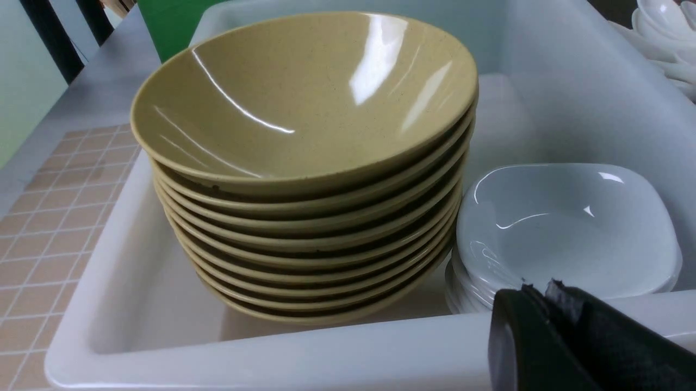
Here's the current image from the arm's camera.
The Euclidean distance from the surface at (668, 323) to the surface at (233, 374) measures 21.0 cm.
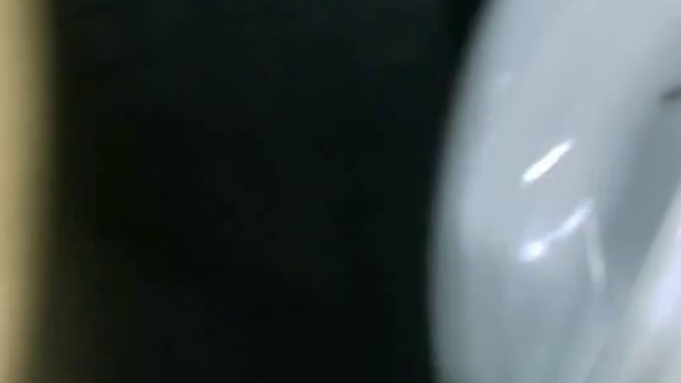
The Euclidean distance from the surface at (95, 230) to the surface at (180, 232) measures 1.4 cm.
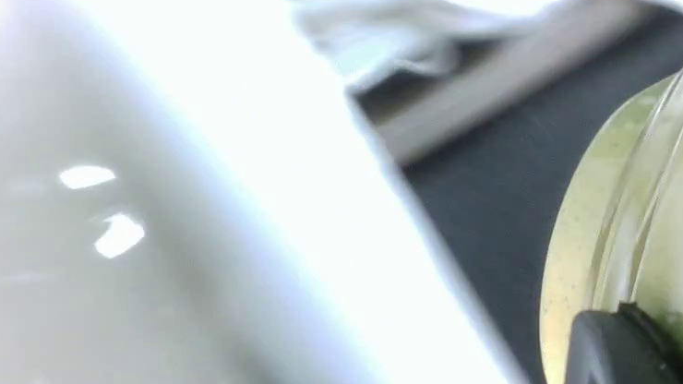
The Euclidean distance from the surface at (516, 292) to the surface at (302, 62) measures 20.2 cm.
